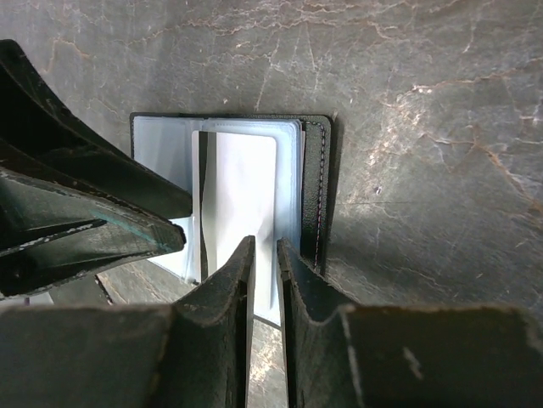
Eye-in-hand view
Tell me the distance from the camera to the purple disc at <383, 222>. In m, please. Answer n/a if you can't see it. n/a
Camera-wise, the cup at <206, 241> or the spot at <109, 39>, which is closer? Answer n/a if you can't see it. n/a
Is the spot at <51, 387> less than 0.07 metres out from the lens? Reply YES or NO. YES
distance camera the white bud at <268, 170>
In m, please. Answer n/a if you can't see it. n/a
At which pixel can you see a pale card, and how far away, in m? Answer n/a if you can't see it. <242, 182>, 0.157 metres
